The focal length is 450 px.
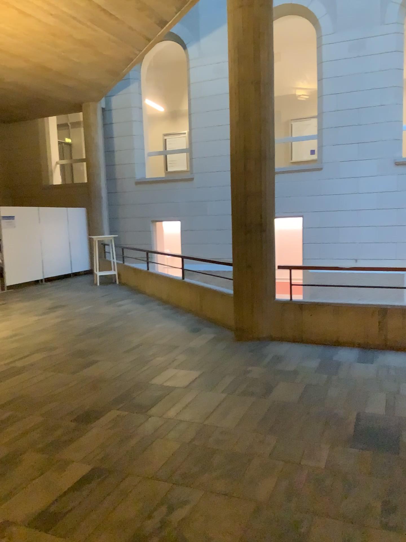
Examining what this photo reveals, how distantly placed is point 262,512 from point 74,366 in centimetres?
291

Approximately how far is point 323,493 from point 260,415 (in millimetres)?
1016

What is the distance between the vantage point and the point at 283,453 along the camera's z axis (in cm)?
292

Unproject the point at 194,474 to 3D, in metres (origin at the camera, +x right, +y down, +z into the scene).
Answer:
(-0.05, 1.26, 2.71)

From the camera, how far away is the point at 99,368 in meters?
4.67

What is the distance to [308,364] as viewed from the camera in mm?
4645

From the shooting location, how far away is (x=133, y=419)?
3.48 meters

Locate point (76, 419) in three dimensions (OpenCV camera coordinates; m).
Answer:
(-0.98, 1.20, 3.51)

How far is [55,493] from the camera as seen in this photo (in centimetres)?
257

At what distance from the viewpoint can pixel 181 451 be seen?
298 cm

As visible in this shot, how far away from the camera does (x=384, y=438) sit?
306 cm

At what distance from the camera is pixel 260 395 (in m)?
3.85

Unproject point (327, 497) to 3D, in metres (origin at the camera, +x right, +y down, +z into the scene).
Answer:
(0.69, 1.27, 2.46)

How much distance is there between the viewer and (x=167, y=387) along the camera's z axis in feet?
13.5
